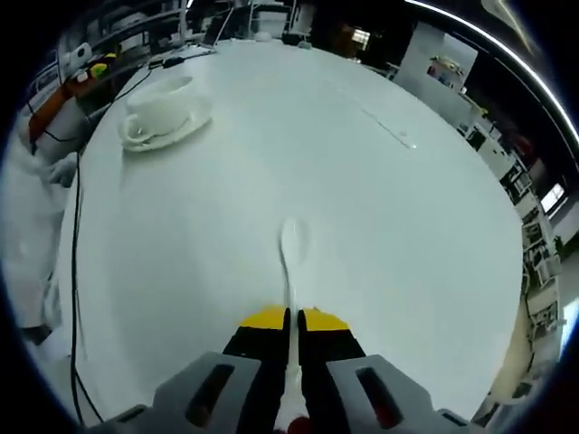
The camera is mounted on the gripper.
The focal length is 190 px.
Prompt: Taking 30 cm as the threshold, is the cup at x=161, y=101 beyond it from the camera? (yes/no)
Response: No

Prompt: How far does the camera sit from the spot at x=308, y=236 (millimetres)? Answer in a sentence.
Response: The estimated depth of the spot at x=308, y=236 from the camera is 161 mm.

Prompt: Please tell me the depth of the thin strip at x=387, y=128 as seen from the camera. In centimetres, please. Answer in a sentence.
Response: The distance between the lens and the thin strip at x=387, y=128 is 31.0 cm.

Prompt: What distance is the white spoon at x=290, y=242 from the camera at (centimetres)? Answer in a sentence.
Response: The z-distance from the camera to the white spoon at x=290, y=242 is 15.6 cm.

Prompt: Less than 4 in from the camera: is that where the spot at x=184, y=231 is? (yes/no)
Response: No

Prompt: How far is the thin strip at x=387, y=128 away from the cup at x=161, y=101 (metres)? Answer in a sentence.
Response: Between the thin strip at x=387, y=128 and the cup at x=161, y=101, the distance is 0.371 m.

